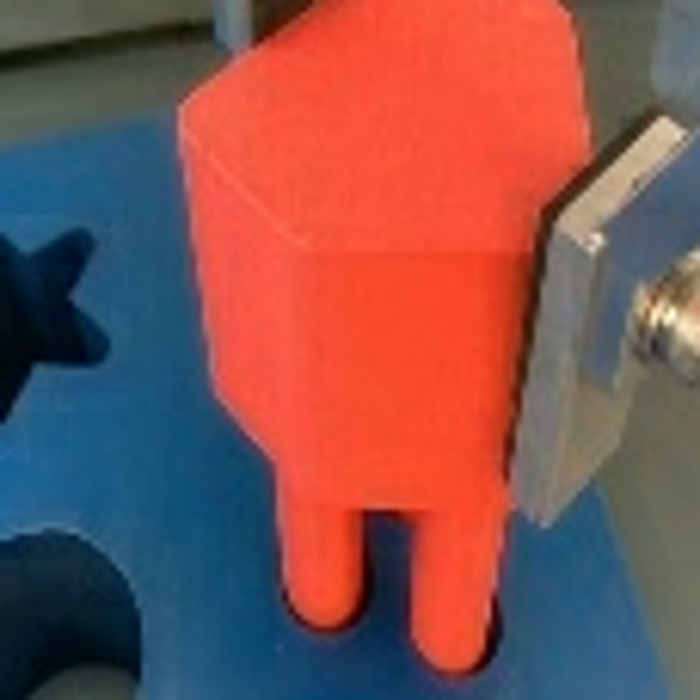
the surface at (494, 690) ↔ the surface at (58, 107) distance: 213 mm
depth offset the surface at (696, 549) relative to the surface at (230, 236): 117 mm
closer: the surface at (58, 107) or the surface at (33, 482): the surface at (33, 482)
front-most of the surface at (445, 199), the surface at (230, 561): the surface at (445, 199)
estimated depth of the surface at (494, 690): 173 mm
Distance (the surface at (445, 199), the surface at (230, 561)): 85 mm
